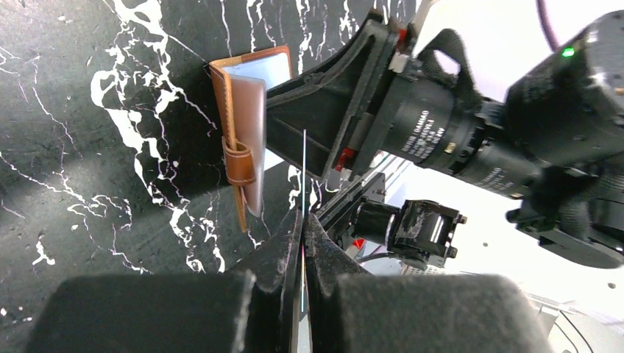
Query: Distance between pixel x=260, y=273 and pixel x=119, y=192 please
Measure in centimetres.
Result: 16.3
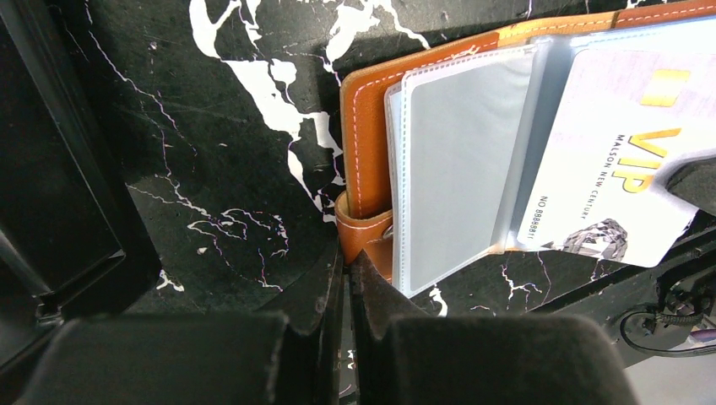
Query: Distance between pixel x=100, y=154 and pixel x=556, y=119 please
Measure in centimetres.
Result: 13.7
